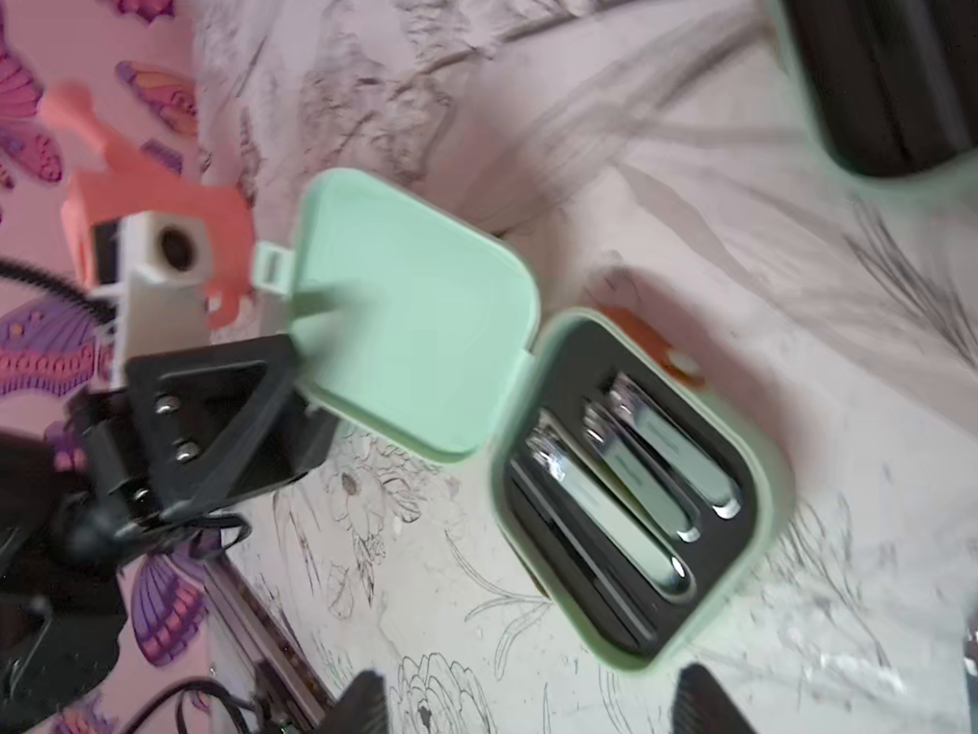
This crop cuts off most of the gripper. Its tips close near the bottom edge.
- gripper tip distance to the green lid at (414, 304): 173 mm
